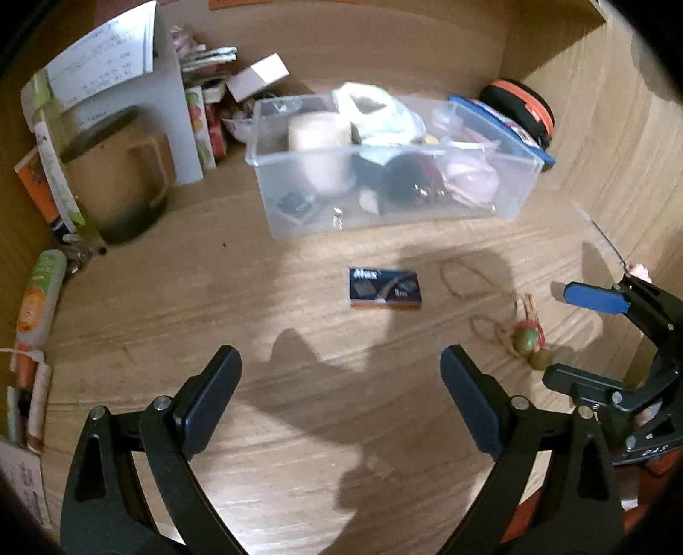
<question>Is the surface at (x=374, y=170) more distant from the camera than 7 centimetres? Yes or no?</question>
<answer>yes</answer>
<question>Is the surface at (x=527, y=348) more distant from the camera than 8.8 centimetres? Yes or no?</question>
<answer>yes</answer>
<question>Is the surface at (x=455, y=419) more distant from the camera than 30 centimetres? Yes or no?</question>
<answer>no</answer>
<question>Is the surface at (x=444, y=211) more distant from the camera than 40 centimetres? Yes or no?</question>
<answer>no</answer>
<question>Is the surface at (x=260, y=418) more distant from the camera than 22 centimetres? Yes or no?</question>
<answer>no</answer>
